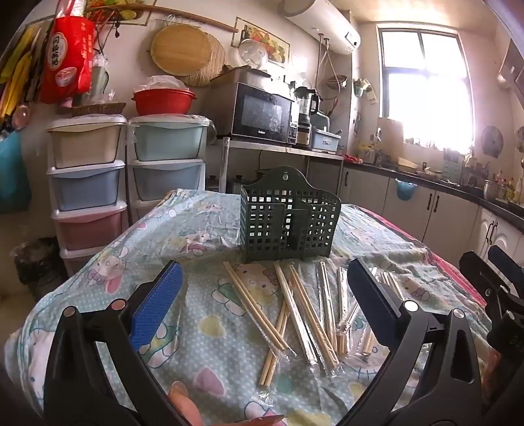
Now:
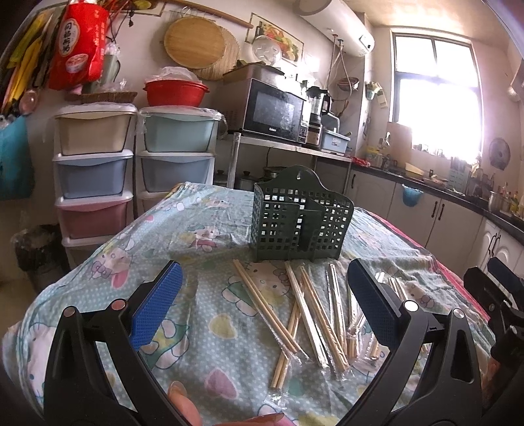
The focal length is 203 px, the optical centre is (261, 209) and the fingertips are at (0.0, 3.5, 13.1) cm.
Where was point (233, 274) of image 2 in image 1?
[223, 275]
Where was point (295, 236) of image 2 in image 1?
[283, 236]
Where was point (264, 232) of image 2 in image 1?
[252, 233]
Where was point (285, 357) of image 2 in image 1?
[273, 355]
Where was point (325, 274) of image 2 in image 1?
[315, 272]
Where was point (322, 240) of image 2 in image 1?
[311, 238]
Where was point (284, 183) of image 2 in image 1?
[270, 184]
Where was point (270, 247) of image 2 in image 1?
[259, 248]
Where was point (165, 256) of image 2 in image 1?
[157, 261]
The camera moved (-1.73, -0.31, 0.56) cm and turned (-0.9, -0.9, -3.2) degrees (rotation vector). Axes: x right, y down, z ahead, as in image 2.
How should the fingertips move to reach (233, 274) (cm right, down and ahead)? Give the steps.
Same point in image 1: (223, 275)
Lens distortion: too large to triangulate
Estimated depth ≈ 29.1 cm
Right of the camera ≈ -4.2 cm
Down from the camera ≈ 9.8 cm
From the fingertips = (right, down, depth) - fingertips = (-4.2, 9.8, 29.1) - (0.0, 3.5, 13.1) = (-4.2, 6.3, 16.0) cm
Is that point where the fingertips would close? no
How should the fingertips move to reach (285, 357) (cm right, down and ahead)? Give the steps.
Same point in image 1: (273, 355)
Lens distortion: too large to triangulate
Estimated depth ≈ 16.1 cm
Right of the camera ≈ 2.3 cm
Down from the camera ≈ 14.8 cm
From the fingertips = (right, down, depth) - fingertips = (2.3, 14.8, 16.1) - (0.0, 3.5, 13.1) = (2.3, 11.3, 3.0) cm
Is that point where the fingertips would close? no
